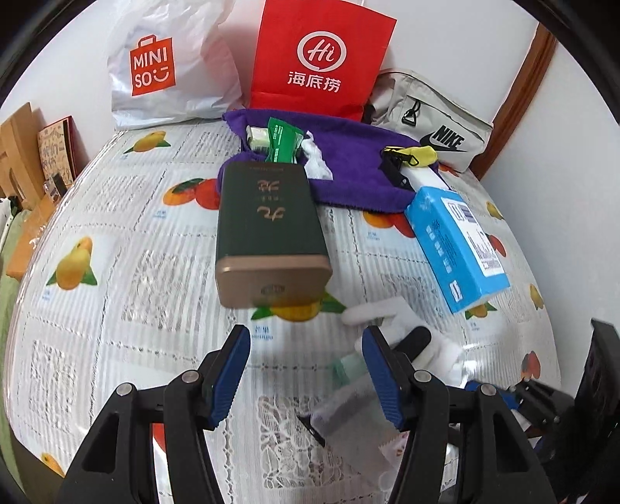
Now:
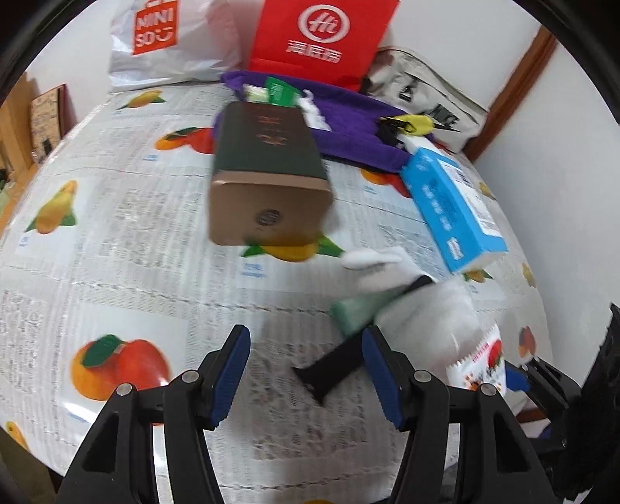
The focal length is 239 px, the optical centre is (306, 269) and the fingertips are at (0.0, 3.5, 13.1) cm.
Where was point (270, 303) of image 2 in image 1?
[277, 363]
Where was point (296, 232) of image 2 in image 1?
[299, 297]
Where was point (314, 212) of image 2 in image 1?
[314, 283]
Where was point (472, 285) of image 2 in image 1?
[473, 323]
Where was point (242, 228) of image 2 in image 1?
[250, 294]
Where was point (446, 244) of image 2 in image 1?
[448, 285]
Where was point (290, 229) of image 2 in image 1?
[294, 295]
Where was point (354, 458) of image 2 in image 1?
[350, 487]
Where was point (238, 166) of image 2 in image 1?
[239, 250]
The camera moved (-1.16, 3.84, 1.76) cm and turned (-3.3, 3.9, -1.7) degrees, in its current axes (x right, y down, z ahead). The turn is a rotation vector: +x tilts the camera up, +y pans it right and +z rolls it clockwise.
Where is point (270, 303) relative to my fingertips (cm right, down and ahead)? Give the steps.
Match in image 1: (277, 363)
Lens distortion: too large to triangulate
Depth ~ 15.9 cm
Right of the camera = (x - centre x) * depth / focal length = (270 - 306) * 15.9 / 239 = -2.4 cm
Down from the camera = (y - centre y) * depth / focal length = (303 - 269) * 15.9 / 239 = 2.3 cm
From the fingertips = (right, down, depth) - fingertips = (-2.4, 2.3, 15.9) - (0.0, 3.5, 13.1) = (-2.4, -1.2, 2.8) cm
Is that point where the fingertips would close? no
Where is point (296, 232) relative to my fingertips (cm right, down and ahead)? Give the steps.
Match in image 1: (299, 297)
Lens distortion: small
With the camera's turn undone = (299, 297) rotated by (3.3, -3.9, 1.7) degrees = (282, 283)
Parallax in y = 283 - 232 = 51 px
Pixels from centre = 283 - 269 = 14 px
Depth = (focal length * move down - pixels from centre * move ahead) / parallax = (239 * 3.84 - 14 * 1.76) / 51 = (917.76 - 24.64) / 51 = 893.12 / 51 = 17.5 cm
Right of the camera = (x - centre x) * depth / focal length = (296 - 306) * 17.5 / 239 = -0.7 cm
Down from the camera = (y - centre y) * depth / focal length = (232 - 269) * 17.5 / 239 = -2.7 cm
From the fingertips = (right, down, depth) - fingertips = (-0.7, -2.7, 17.5) - (0.0, 3.5, 13.1) = (-0.7, -6.2, 4.4) cm
Is that point where the fingertips would close? no
